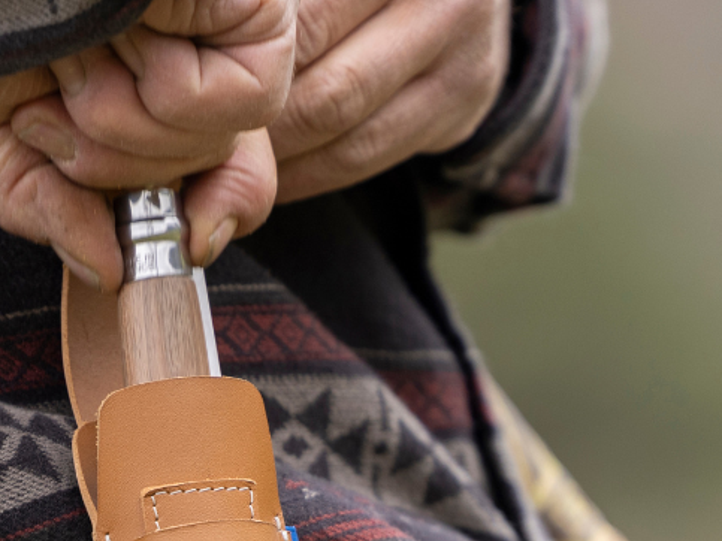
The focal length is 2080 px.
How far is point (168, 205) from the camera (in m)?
0.532
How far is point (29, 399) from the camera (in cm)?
56.7
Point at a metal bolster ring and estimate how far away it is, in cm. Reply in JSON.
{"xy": [151, 235], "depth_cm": 53.2}
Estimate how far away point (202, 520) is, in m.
0.518
